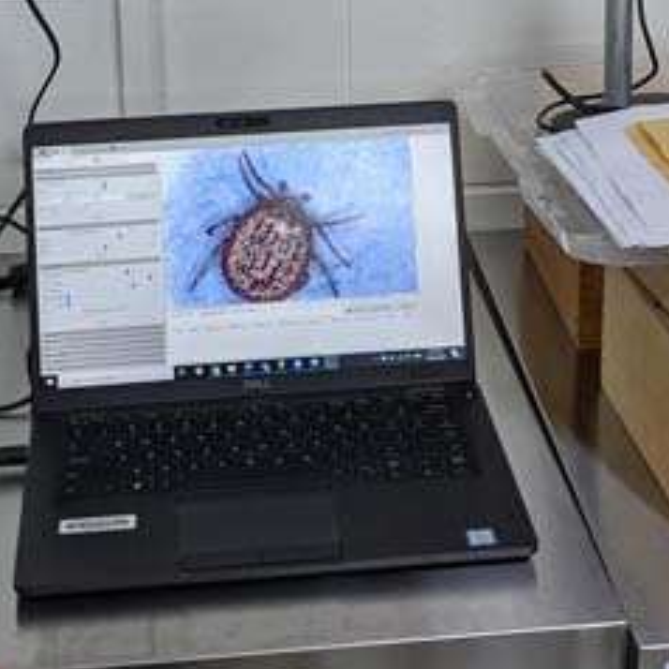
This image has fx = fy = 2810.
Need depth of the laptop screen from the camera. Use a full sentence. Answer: In this image, the depth of the laptop screen is roughly 1.97 metres.
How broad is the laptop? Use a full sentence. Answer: The physical width of the laptop comes out to 0.33 metres.
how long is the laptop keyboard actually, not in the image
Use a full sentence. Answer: The longest visible dimension of the laptop keyboard is 0.27 metres.
